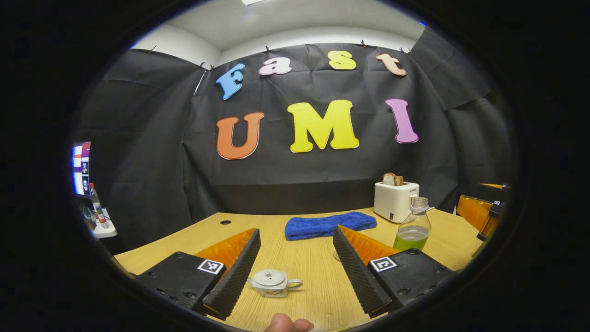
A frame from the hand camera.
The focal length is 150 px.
distance from the wooden desk @ (304, 263) to point (329, 84) (centimeters)? Round it. Number only.
Answer: 93
When you look at this picture and think about how far things are from the camera, which would you say is nearer, point (260, 117) or the wooden desk @ (304, 263)?
Answer: wooden desk @ (304, 263)
What's the camera's distance to point (394, 231) (centimeters)? Round it. Number only.
Answer: 37
Under 89 centimeters from the camera, point (358, 217)?
Answer: Yes.
Give me the range from the camera to point (237, 135). Report lengths in centimeters. Round it. Number only.
Answer: 77
Need depth of point (191, 159) from the camera. Report lengths in centimeters. Round it. Number only.
Answer: 77
